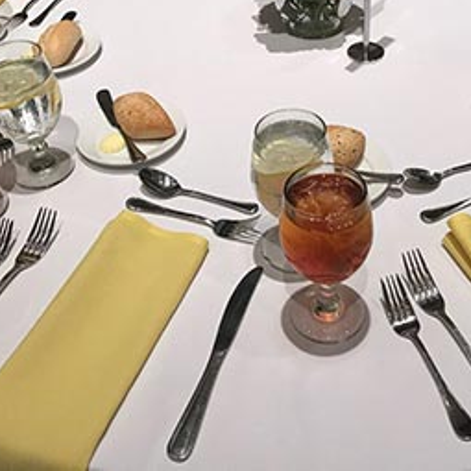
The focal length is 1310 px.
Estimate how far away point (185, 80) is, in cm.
152.6
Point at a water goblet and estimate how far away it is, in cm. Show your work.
Pixel: (326, 250)
Edge pixels: (324, 163), (329, 344)
Size in the image = sqrt((329 - 324)**2 + (344 - 163)**2) = 181 px
Physical size ~ 15.9 cm
Depth = focal length * physical size / size in the image = 1310 * 15.9 / 181 = 115.1 cm
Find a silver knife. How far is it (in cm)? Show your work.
Pixel: (211, 368)
Edge pixels: (174, 460), (253, 268)
Size in the image = sqrt((253 - 174)**2 + (460 - 268)**2) = 208 px
Physical size ~ 17.4 cm
Depth = focal length * physical size / size in the image = 1310 * 17.4 / 208 = 109.6 cm
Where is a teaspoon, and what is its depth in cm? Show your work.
Pixel: (176, 189)
Edge pixels: (139, 176), (255, 211)
Size in the image = sqrt((255 - 139)**2 + (211 - 176)**2) = 121 px
Physical size ~ 12.4 cm
Depth = focal length * physical size / size in the image = 1310 * 12.4 / 121 = 134.2 cm
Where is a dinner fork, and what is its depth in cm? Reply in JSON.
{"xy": [438, 311], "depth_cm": 117.8}
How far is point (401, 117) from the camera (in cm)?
144.0
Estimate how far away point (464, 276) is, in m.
1.22
